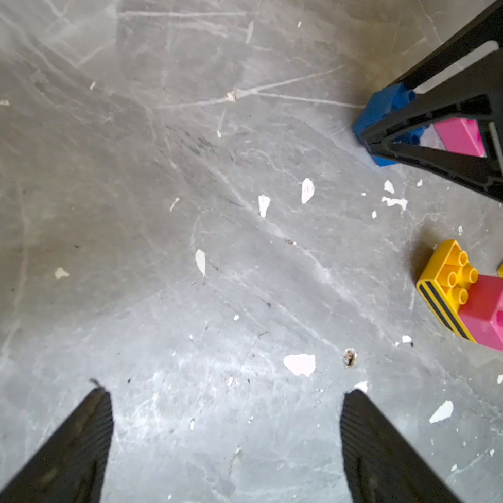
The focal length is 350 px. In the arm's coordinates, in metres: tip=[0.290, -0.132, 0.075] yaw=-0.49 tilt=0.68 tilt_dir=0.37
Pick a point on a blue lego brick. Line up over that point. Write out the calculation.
Blue lego brick: at (391, 97)
Going straight down, the gripper lands at: (152, 340)
Offset right in the image ~ 0.123 m
Offset up in the image ~ 0.112 m
Image right, in the arm's axes = (cos(yaw), sin(yaw)) = (cos(-0.49), sin(-0.49)) = (0.882, -0.471)
Image up, in the arm's axes = (-sin(yaw), cos(yaw)) = (0.471, 0.882)
Move = offset right * image right + offset up * image up = 0.123 * (0.882, -0.471) + 0.112 * (0.471, 0.882) = (0.161, 0.041) m
Goal = tip + move = (0.290, -0.132) + (0.161, 0.041) = (0.451, -0.091) m
Length of the move = sqrt(0.161**2 + 0.041**2) = 0.166 m
Lined up to begin with (within 0.02 m)? 0.166 >= 0.02, so no
